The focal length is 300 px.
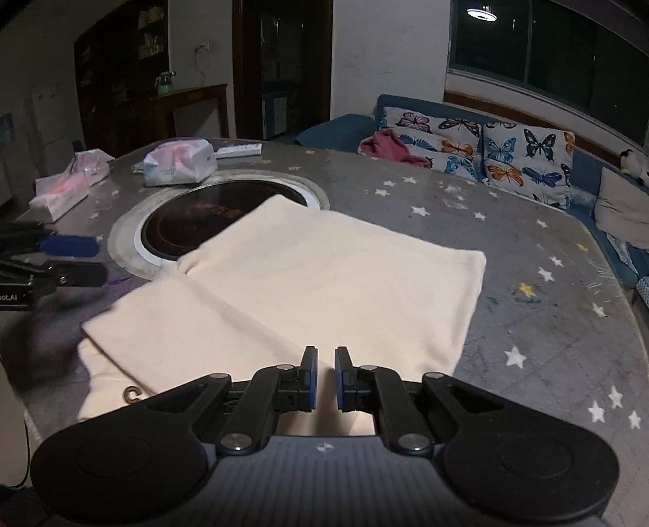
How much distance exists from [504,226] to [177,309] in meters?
0.433

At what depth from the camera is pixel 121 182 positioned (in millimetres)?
507

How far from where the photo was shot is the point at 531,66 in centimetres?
154.4

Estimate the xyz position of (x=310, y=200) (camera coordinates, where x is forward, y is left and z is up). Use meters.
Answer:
(0.419, 0.020, 0.115)

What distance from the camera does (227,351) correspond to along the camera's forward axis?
20.1 cm

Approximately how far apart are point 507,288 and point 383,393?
0.264 m

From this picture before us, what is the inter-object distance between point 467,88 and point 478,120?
63.9cm

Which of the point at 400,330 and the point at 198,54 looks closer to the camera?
the point at 400,330

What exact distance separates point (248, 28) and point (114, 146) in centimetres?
155.7

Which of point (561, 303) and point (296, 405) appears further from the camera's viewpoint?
point (561, 303)

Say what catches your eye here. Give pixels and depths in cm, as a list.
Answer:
- cream garment (325, 284): 26.7 cm
- pink tissue pack (179, 164): 44.1 cm
- round black cooktop (183, 227): 36.4 cm

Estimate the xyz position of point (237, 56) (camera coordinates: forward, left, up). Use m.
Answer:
(1.844, 0.708, 1.811)

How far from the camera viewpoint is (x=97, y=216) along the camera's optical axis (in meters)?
0.392

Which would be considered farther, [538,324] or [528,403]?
[538,324]

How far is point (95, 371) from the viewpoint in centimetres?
17.3

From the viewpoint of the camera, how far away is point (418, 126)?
1524 millimetres

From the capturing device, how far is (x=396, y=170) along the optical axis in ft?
1.748

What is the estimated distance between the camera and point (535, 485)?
34mm
